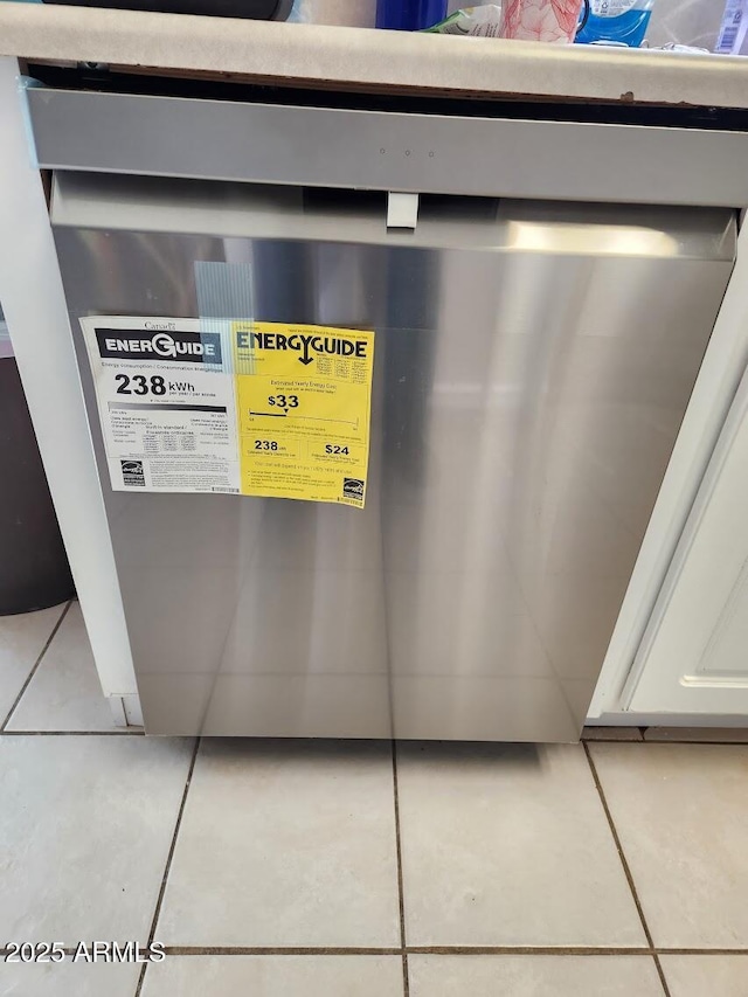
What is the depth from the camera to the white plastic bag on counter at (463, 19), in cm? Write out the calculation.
Edge pixels: (427, 29), (499, 28)
Physical size parallel to the image plane ≈ 8.2 cm
Apparent size = √((499 − 427)² + (29 − 28)²) = 72 px
Focal length ≈ 650 px
Distance from the camera = focal length × physical size ÷ apparent size = 650 × 8.2 ÷ 72 = 74.0 cm
